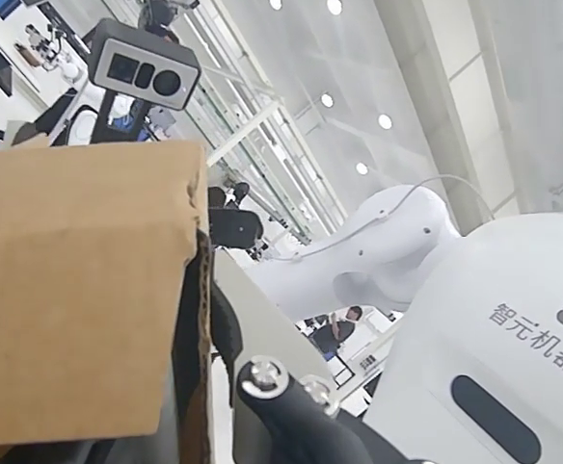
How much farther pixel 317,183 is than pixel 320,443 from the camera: 632.4 centimetres.
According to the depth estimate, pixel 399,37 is 524.5 centimetres from the camera.
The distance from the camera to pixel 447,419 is 33.2 centimetres.
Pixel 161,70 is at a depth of 27.3 centimetres.
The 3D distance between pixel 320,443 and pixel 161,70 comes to 25.0 centimetres.
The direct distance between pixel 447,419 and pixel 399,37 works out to 550.7 centimetres.
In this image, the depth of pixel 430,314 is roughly 37.4 centimetres.
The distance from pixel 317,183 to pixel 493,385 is 614.5 centimetres.
